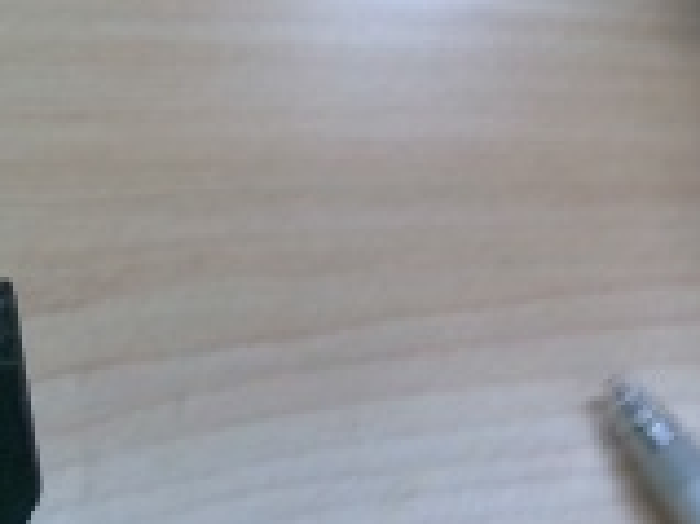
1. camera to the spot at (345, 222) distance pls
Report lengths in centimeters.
About 19.2 cm.
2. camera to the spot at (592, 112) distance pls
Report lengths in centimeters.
About 21.7 cm.
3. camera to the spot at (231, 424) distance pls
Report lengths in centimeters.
About 16.5 cm.
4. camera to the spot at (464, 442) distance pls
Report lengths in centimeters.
About 16.7 cm.
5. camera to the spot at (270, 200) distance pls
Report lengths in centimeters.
About 19.3 cm.
